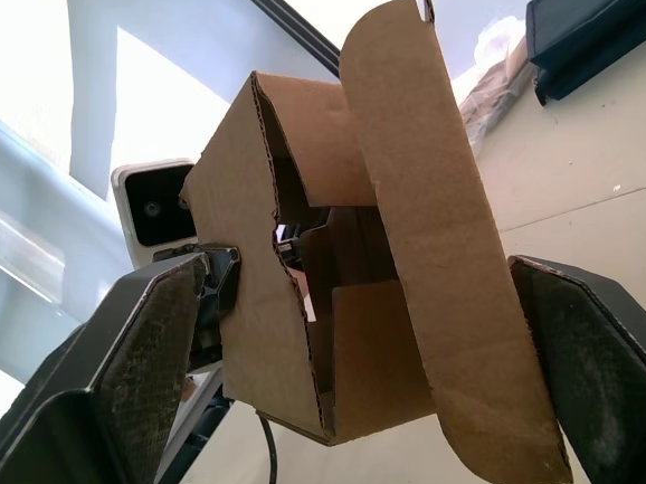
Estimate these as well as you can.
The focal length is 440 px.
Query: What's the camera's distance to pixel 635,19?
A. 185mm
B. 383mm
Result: B
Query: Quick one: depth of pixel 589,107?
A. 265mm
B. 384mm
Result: B
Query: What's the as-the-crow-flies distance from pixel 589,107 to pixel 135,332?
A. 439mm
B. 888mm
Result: A
